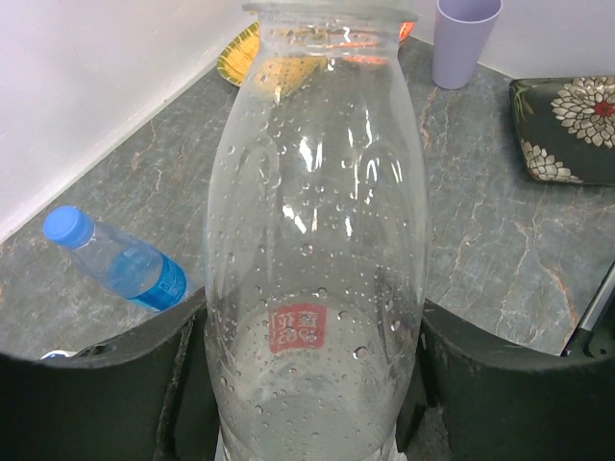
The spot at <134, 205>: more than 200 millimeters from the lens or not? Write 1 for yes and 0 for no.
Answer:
1
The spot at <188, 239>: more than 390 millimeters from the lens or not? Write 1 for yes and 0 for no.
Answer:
1
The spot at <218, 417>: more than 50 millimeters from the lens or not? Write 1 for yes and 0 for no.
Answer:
1
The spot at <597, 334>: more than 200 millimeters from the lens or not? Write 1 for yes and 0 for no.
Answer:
1
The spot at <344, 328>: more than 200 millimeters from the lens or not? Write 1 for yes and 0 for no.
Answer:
0
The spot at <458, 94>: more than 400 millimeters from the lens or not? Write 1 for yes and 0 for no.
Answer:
1
